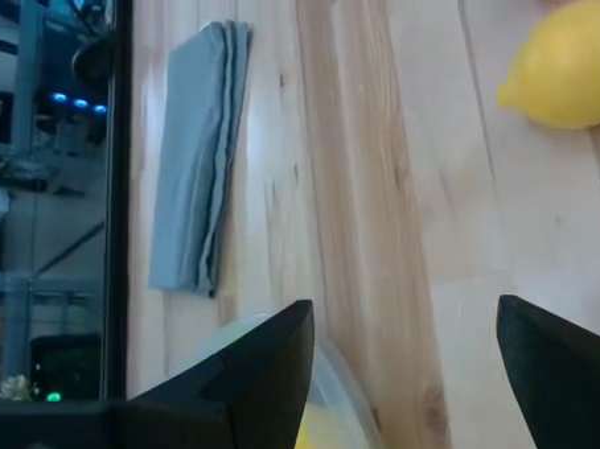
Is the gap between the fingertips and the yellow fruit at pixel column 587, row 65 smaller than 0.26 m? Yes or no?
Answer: yes
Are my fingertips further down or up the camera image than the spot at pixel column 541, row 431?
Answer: up
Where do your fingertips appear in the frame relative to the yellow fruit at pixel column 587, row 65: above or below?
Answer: below
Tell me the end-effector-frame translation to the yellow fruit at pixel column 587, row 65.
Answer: 0.065 m right, 0.062 m up and 0.059 m forward
